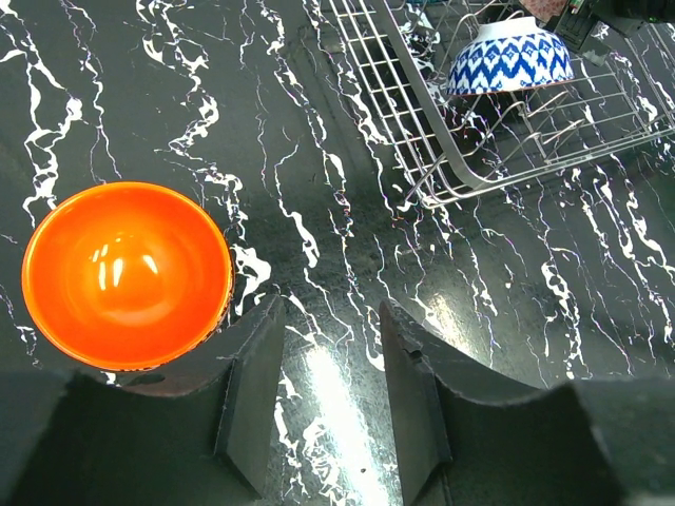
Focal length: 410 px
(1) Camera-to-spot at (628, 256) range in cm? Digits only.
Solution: 48.1
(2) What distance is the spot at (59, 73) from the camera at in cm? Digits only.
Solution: 33.6
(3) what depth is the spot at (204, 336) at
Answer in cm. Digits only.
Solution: 25.3
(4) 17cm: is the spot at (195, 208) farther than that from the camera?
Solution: Yes
